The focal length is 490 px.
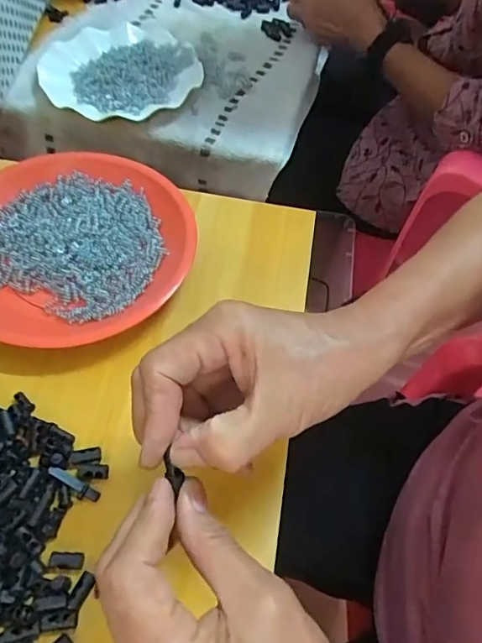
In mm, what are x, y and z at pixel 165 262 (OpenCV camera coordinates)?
(-61, -48, 400)

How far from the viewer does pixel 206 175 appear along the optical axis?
23.01 inches

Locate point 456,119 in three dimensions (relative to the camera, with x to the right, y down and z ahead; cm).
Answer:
(23.6, -22.1, 54.1)

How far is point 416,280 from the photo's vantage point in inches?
10.99

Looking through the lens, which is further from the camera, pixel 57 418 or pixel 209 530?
pixel 57 418

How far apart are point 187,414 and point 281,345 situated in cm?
6.4

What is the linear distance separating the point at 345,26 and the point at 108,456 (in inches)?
22.67

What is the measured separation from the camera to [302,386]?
22.7 cm

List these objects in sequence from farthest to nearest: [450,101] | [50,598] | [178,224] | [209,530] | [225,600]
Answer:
[450,101]
[178,224]
[50,598]
[209,530]
[225,600]

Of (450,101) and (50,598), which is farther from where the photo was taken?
(450,101)

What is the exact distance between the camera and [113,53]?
1.993ft

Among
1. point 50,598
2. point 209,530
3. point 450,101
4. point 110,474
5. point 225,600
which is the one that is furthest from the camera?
point 450,101

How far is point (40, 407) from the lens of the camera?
336 mm

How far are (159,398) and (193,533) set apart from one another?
61 millimetres

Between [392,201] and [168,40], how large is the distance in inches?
13.82

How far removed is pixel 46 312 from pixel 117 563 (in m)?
0.23

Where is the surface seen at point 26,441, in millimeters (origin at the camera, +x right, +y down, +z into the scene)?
(-137, 77, 316)

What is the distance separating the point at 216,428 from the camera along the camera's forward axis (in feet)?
0.71

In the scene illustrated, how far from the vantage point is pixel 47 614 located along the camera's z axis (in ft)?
0.88

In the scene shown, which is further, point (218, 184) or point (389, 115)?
point (389, 115)

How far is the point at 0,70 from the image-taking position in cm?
55.8

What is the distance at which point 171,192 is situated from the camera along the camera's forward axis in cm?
42.4

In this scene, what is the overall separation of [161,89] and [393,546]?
0.53m
